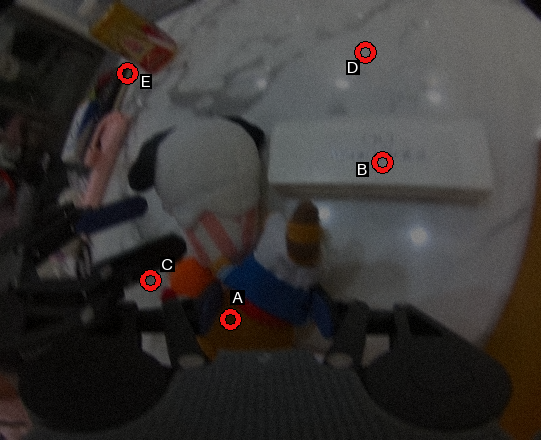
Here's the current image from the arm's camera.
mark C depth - 24.3 cm
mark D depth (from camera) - 17.0 cm
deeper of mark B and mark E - mark E
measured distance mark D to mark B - 12.3 cm
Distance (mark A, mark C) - 15.1 cm
